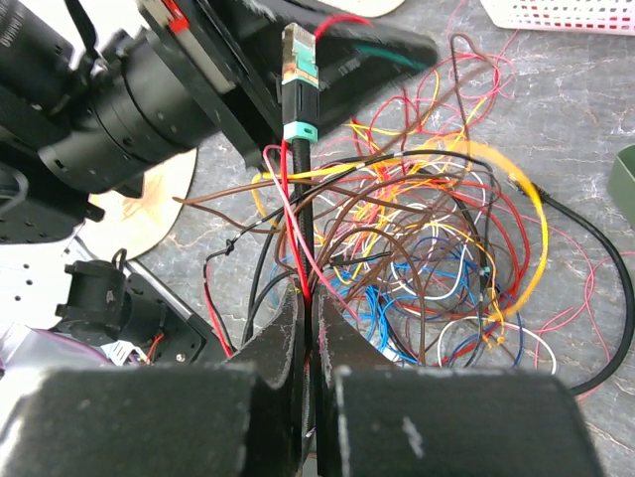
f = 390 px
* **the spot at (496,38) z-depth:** 479mm
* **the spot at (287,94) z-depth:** 139mm
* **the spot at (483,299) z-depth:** 365mm
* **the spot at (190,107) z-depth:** 185mm
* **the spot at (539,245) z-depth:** 368mm
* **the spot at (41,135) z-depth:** 193mm
